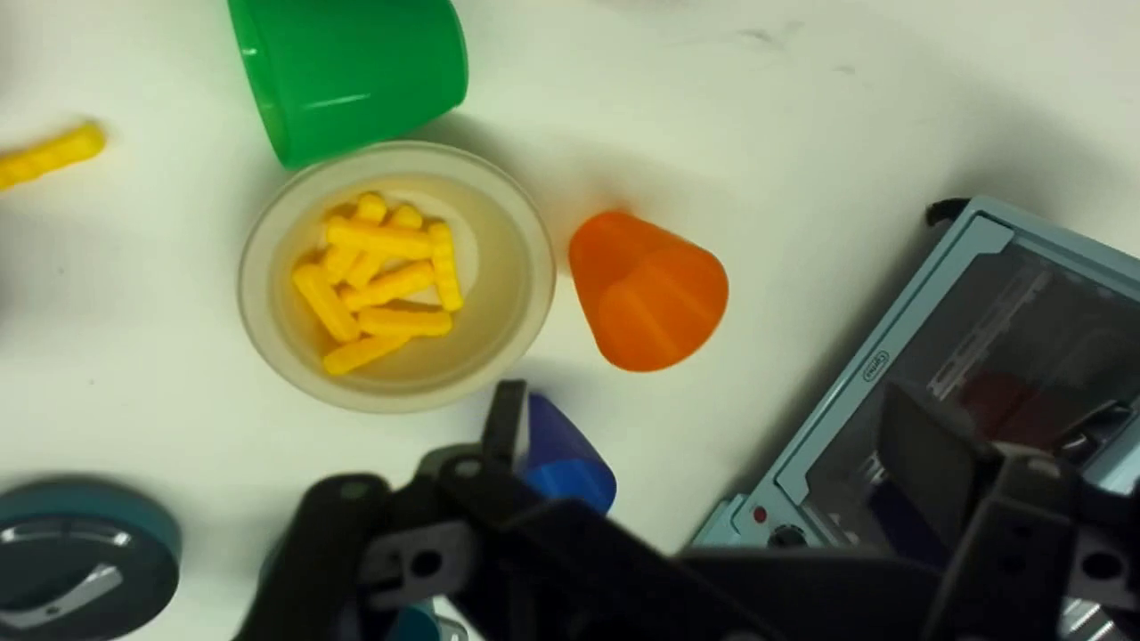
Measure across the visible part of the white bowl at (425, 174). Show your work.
True size ≈ 15.6 cm
Opposite edges: (246, 331), (544, 228)
Size in the image = √((544 − 246)² + (331 − 228)²) = 315 px
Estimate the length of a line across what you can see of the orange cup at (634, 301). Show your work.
True size ≈ 7.4 cm
Opposite edges: (606, 358), (669, 232)
Size in the image = √((669 − 606)² + (358 − 232)²) = 141 px
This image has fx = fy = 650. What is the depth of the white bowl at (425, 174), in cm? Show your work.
Distance = focal length × true size / size in the image = 650 × 15.6 / 315 = 32.2 cm
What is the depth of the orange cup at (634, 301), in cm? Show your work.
Distance = focal length × true size / size in the image = 650 × 7.4 / 141 = 34.1 cm
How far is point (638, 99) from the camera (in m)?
0.359
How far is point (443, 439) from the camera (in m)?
0.441
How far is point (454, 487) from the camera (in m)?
0.110
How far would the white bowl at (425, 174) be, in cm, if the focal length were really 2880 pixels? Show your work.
Distance = focal length × true size / size in the image = 2880 × 15.6 / 315 = 142.6 cm
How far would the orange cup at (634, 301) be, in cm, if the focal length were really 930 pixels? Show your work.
Distance = focal length × true size / size in the image = 930 × 7.4 / 141 = 48.8 cm
